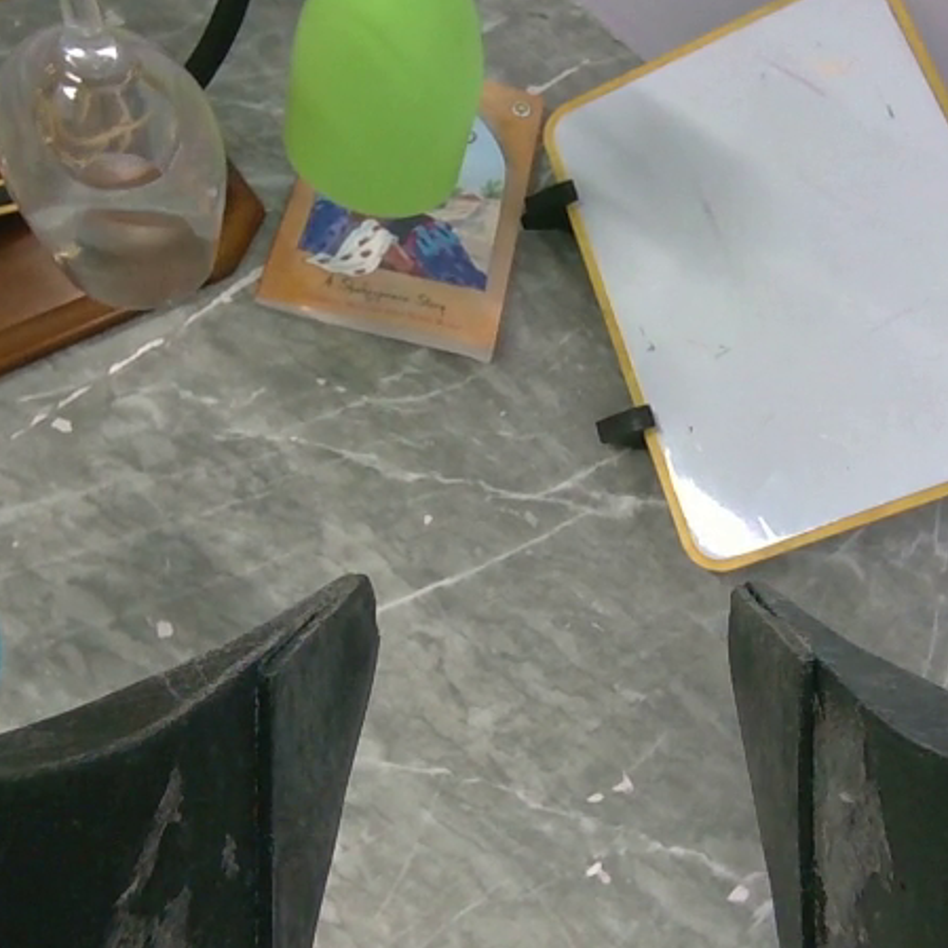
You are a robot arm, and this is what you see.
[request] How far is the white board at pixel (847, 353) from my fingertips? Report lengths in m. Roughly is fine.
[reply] 0.33 m
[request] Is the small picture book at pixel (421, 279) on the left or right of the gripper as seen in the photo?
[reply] left
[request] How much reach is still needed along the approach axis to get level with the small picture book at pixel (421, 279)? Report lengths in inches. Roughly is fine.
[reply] 12 in
